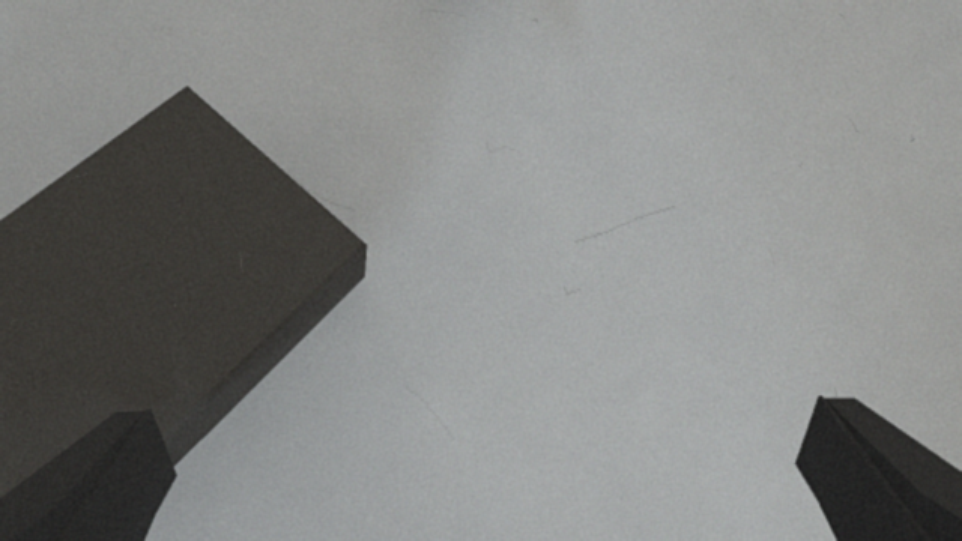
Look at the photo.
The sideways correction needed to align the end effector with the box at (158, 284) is 2.5 inches to the left.
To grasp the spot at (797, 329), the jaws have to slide right.
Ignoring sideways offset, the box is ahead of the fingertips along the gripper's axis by 1.1 inches.
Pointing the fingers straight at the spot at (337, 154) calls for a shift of 1.5 inches to the left and 0.8 inches up.
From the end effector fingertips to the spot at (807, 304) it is 4.9 inches.
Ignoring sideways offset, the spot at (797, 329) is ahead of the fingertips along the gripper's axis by 2.7 inches.
